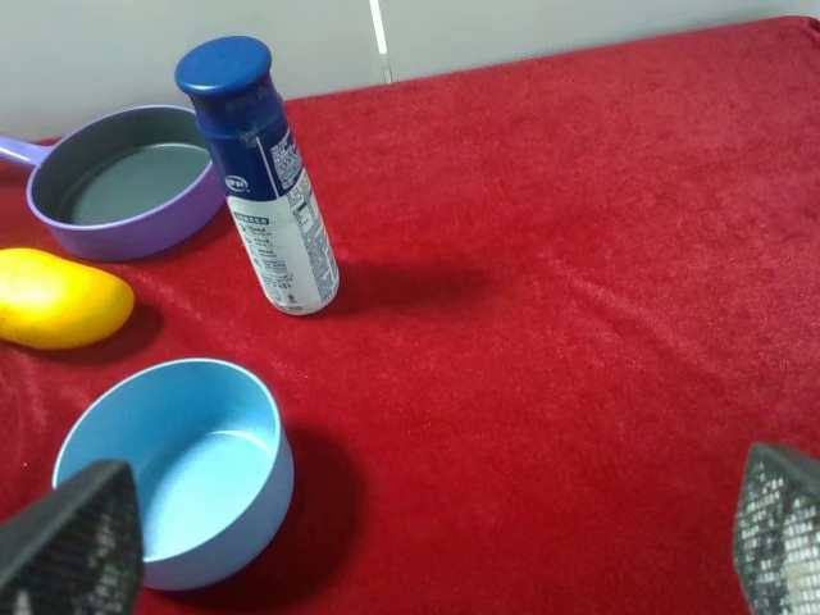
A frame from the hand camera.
Q: Depth of the bottle from the viewer in centimeters? Digits only.
A: 42.1
Q: Can you estimate how long the bottle is in centimeters? Digits only.
A: 17.7
Q: The bottle — how wide is it in reality in centimeters? Digits only.
A: 4.6
